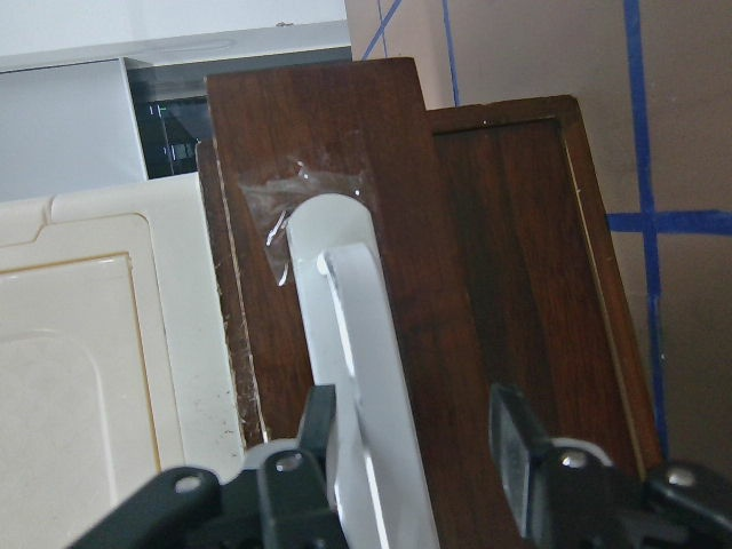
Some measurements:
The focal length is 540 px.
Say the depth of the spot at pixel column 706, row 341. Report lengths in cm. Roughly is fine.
22 cm.
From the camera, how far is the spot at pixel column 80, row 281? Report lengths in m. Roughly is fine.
0.24 m.
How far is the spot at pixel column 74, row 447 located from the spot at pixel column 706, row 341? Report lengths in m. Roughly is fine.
0.27 m.
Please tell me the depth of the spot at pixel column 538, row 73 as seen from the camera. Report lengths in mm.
305 mm.
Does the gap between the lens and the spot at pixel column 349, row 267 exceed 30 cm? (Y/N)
N.
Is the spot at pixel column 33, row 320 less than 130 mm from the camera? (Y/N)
N.
